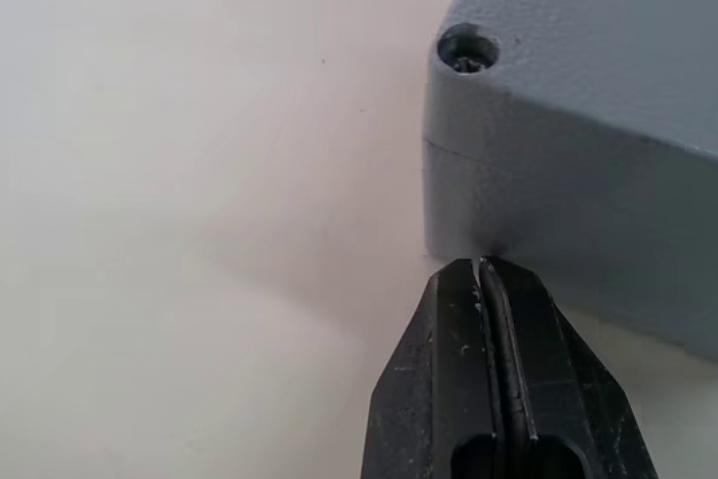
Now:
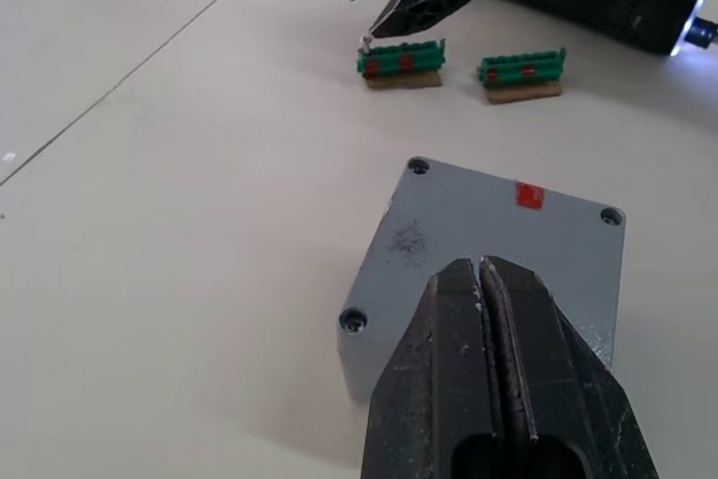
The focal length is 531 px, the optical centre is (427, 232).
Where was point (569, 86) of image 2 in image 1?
out of view
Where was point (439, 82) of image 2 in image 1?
out of view
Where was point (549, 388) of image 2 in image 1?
on the gripper
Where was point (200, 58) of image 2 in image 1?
out of view
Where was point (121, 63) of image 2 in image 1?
out of view
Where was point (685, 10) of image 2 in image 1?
out of view
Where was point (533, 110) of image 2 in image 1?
out of view
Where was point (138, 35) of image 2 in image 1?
out of view
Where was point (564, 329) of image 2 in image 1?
on the gripper
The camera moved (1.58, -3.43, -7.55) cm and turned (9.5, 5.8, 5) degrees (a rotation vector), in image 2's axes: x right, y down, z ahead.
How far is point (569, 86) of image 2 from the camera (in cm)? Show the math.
In image 1: out of view, so can't triangulate
Estimated depth ≈ 29.1 cm
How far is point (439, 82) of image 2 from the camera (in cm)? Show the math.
In image 1: out of view, so can't triangulate
Estimated depth ≈ 28.3 cm
